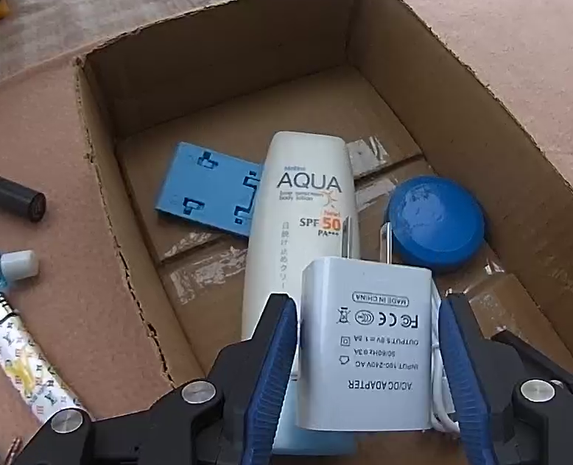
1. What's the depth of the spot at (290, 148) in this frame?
20.2 centimetres
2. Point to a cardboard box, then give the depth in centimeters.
(569, 215), 16.8 centimetres
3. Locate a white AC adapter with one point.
(367, 348)
